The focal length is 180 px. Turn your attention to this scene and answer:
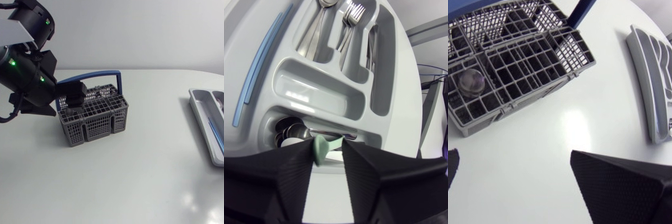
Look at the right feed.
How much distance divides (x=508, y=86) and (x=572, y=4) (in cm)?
40.9

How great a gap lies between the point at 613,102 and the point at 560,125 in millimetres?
164

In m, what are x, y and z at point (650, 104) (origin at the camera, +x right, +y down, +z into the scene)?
(0.257, -0.019, 0.463)

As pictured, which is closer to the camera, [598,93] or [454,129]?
[454,129]

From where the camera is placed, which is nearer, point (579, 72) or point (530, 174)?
point (579, 72)

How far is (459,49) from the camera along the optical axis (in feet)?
0.596

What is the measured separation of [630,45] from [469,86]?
1.711ft

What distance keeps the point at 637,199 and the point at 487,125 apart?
0.262 metres

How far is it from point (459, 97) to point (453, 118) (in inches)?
0.92

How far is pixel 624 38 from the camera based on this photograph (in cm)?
54.7

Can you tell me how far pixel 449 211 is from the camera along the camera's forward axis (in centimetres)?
22.1

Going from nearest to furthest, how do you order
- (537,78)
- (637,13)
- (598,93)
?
(537,78) < (598,93) < (637,13)

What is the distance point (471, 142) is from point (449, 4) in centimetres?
22.7

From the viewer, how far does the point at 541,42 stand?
0.238m

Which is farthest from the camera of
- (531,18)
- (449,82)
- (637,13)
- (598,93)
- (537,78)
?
(637,13)

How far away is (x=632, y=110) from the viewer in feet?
1.531

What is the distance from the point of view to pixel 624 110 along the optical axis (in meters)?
0.450

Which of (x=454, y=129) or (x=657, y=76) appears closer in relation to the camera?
(x=454, y=129)

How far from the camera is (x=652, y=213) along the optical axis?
4.7cm

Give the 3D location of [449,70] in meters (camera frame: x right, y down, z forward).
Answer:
(-0.120, -0.047, 0.169)

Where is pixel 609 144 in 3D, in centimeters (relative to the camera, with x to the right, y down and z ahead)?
(11.4, 7.2, 40.0)

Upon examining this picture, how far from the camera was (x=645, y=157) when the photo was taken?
18.04 inches

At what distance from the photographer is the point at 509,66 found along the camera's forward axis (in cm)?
20.9
